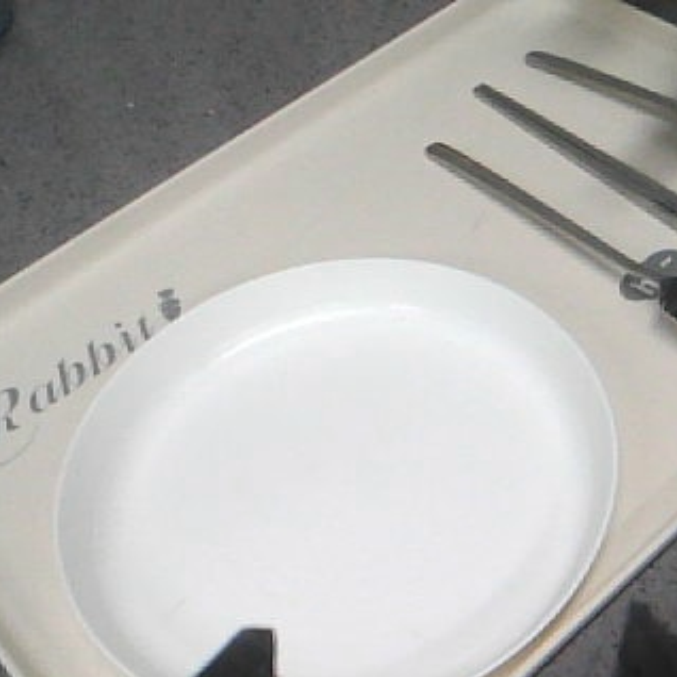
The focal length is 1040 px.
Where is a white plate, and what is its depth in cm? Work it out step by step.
Location: (356, 458)
Endpoints: (63, 562), (613, 424)
Size in pixels = √((613 − 63)² + (562 − 424)²) = 567 px
Physical size ≈ 18.3 cm
Distance from the camera = focal length × physical size / size in pixels = 1040 × 18.3 / 567 = 33.6 cm
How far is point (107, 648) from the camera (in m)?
0.311
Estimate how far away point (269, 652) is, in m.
0.111
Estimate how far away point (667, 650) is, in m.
0.108
